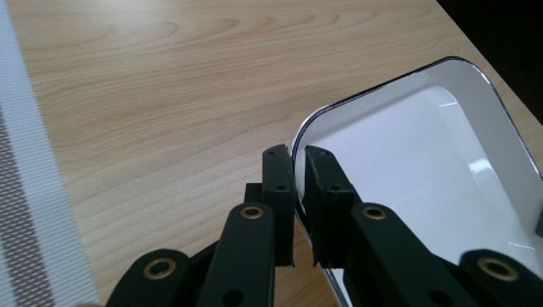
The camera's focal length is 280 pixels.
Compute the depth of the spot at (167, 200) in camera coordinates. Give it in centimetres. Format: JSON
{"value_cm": 14.6}
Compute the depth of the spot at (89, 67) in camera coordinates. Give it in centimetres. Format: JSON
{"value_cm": 16.3}
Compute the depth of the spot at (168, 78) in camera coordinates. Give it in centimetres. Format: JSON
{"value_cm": 17.9}
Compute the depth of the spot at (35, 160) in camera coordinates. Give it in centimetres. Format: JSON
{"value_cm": 13.2}
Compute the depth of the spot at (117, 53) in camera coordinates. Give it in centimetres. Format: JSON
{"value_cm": 17.4}
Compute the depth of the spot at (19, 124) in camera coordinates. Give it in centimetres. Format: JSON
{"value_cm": 13.6}
